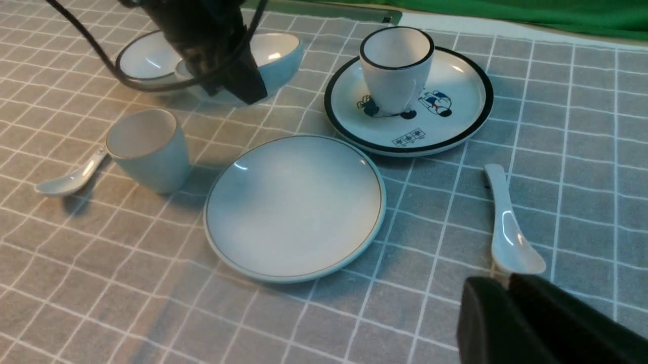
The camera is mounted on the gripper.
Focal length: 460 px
* **gripper opening for the cup at pixel (145, 139) (meters):** 0.067
* **the cartoon plate at pixel (421, 132) distance from the spoon handle at pixel (493, 170) (meters):** 0.091
